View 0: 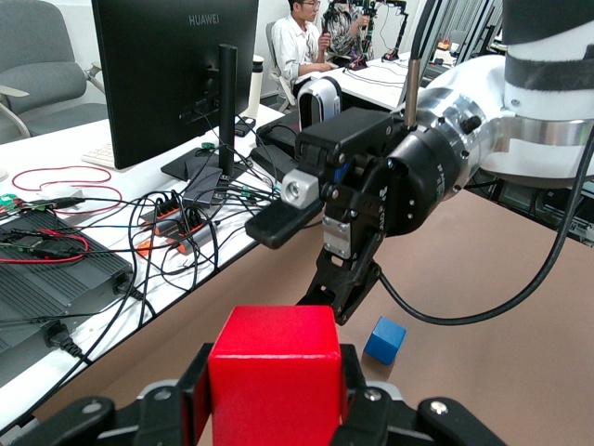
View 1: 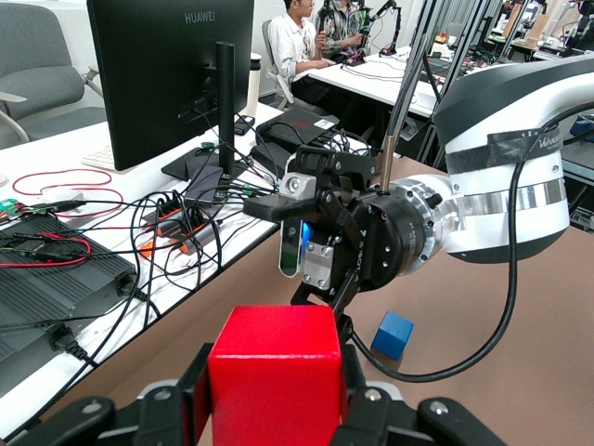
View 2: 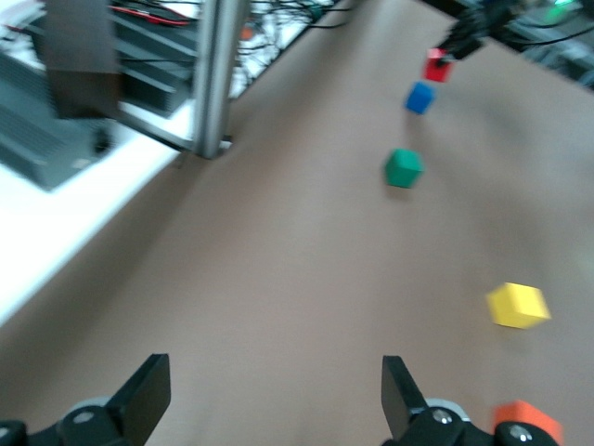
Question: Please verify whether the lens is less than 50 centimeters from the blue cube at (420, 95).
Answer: No

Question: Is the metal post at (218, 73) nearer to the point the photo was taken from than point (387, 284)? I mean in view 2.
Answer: Yes

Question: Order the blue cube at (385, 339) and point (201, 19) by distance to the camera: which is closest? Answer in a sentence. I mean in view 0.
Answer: The blue cube at (385, 339) is the nearer one.

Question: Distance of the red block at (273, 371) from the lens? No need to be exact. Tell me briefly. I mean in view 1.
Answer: Approximately 13 centimeters.

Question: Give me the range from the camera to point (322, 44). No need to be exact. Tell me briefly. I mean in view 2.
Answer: 92 centimeters or so.

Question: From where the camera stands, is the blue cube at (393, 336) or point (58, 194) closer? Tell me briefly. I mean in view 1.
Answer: The blue cube at (393, 336), it seems.

